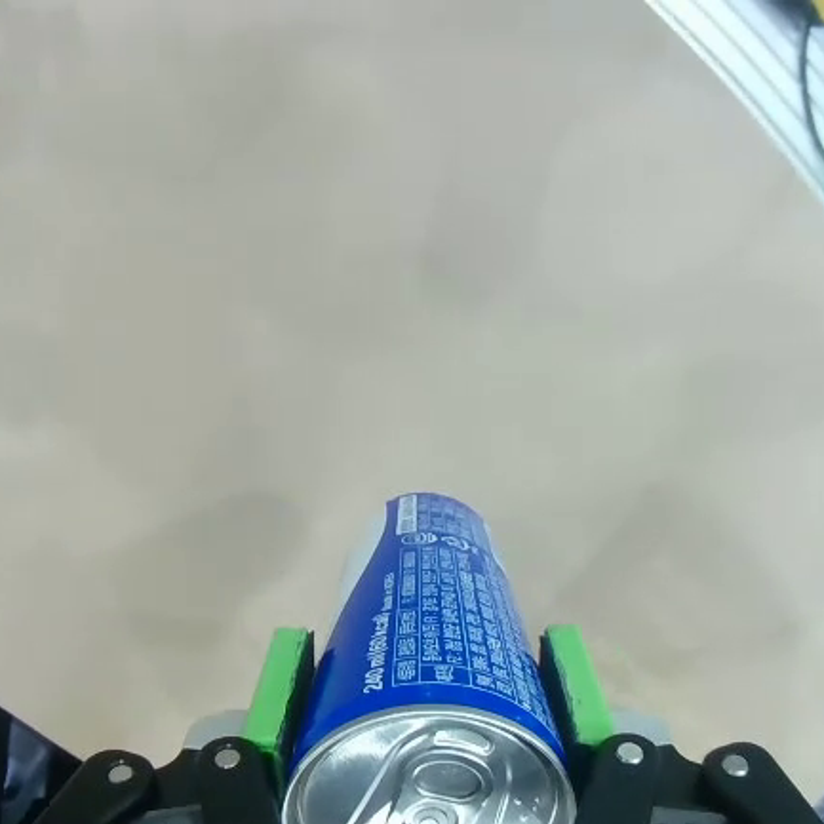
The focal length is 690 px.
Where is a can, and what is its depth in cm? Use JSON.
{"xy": [427, 790], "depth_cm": 10.1}
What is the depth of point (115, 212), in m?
0.326
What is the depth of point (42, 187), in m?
0.317
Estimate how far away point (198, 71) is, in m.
0.310
